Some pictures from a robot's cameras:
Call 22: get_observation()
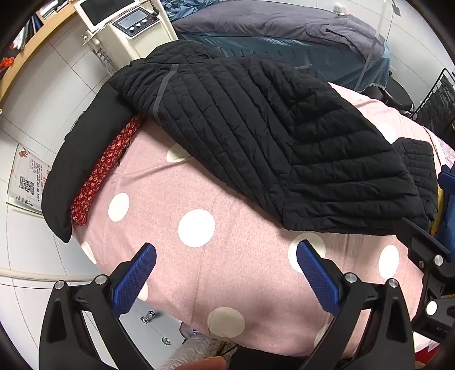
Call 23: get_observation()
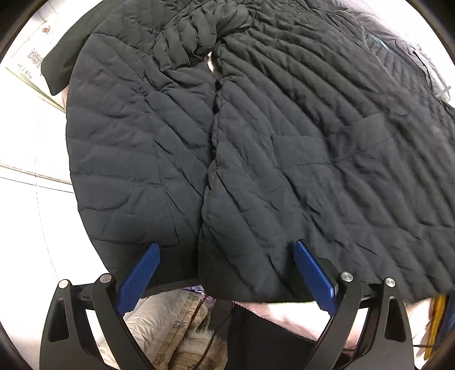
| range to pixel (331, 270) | 7 cm |
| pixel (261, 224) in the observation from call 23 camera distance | 12 cm |
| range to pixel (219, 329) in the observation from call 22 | 36 cm |
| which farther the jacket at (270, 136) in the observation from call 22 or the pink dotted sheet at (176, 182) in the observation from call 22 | the pink dotted sheet |
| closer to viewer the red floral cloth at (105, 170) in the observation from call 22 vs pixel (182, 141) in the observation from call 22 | pixel (182, 141) in the observation from call 22 |
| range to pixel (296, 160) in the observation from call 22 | 30 cm |
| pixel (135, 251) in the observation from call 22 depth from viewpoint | 45 cm |
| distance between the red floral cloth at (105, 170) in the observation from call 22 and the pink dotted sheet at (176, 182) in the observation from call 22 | 29 cm |
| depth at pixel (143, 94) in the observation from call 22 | 42 cm |
